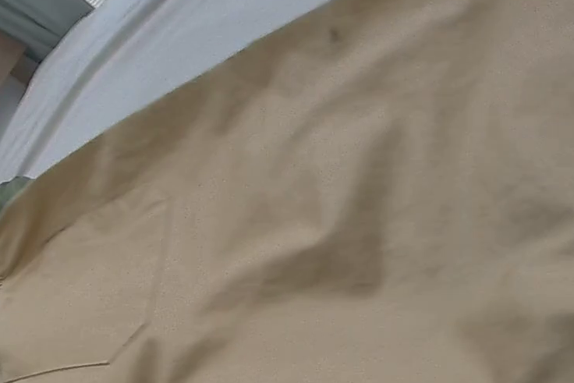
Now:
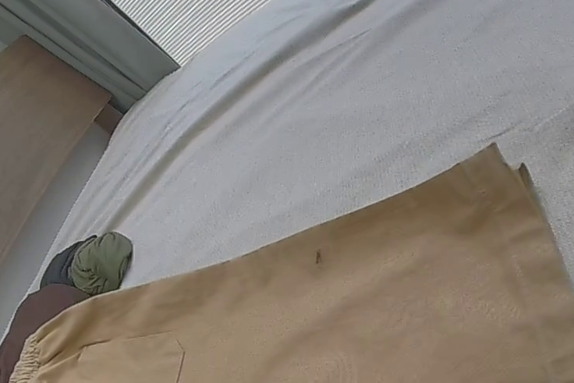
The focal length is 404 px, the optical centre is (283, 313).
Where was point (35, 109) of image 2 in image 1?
out of view
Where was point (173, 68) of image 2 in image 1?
[90, 10]
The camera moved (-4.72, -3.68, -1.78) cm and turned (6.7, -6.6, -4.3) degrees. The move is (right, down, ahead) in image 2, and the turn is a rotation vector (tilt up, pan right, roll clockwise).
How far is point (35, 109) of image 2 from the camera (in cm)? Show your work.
Same point in image 1: out of view, so can't triangulate
Depth ~ 105.5 cm
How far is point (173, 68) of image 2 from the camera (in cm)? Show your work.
Same point in image 1: (90, 10)
Lens distortion: too large to triangulate
Depth ~ 120.2 cm
